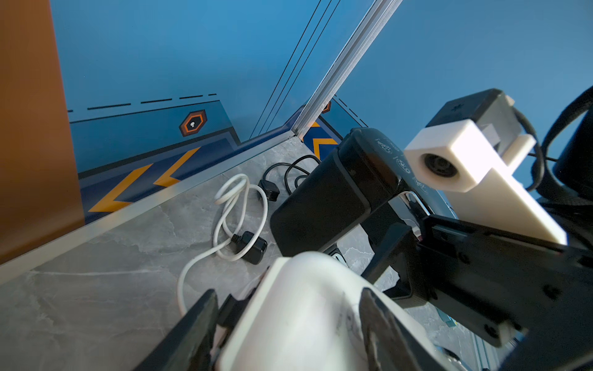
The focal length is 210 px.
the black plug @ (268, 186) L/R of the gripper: left
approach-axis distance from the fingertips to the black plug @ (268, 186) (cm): 31
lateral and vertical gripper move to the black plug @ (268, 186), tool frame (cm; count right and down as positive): (-4, 11)
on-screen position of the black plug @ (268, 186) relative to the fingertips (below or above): above
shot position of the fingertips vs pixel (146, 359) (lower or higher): higher
